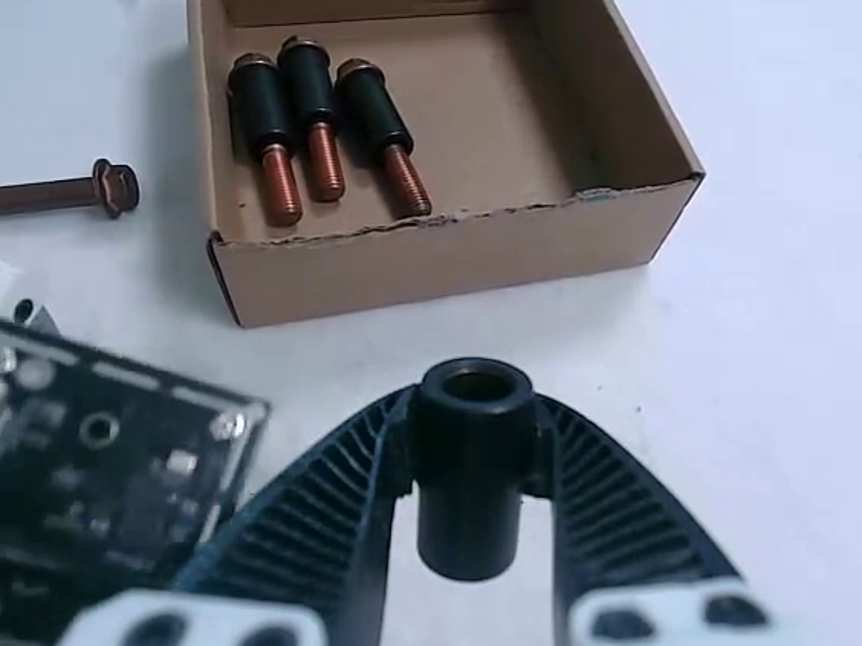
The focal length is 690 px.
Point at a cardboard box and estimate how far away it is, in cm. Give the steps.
Position in the image: (459, 260)
Endpoints: (201, 131), (662, 91)
Apparent span = √((662 - 201)² + (131 - 91)²) = 463 px
True span ≈ 14.8 cm
Distance = focal length · true span / apparent span = 690 · 14.8 / 463 = 22.1 cm
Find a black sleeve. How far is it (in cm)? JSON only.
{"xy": [473, 469], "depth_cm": 12.0}
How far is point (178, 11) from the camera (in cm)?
30.1
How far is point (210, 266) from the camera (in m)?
0.23
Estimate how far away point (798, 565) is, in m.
0.21
